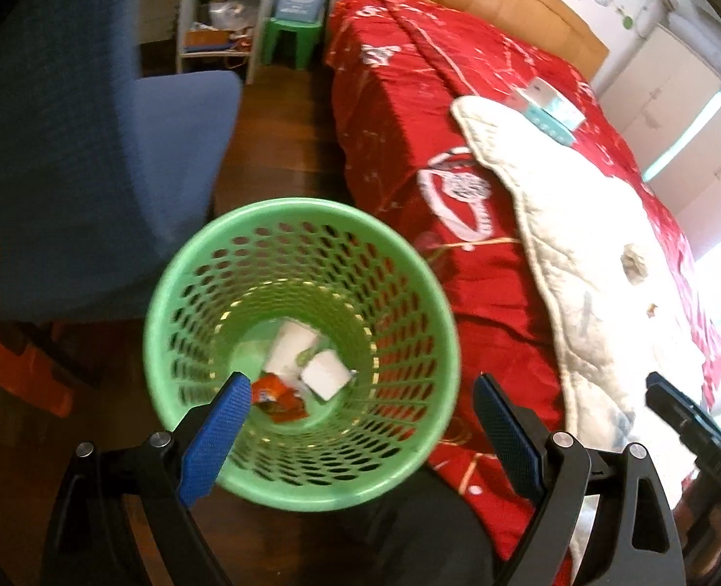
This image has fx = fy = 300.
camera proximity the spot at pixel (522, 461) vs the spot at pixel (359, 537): spot at pixel (522, 461)
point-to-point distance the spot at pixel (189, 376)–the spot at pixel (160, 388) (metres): 0.064
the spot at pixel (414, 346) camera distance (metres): 0.314
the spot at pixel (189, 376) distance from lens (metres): 0.240
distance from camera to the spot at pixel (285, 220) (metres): 0.277
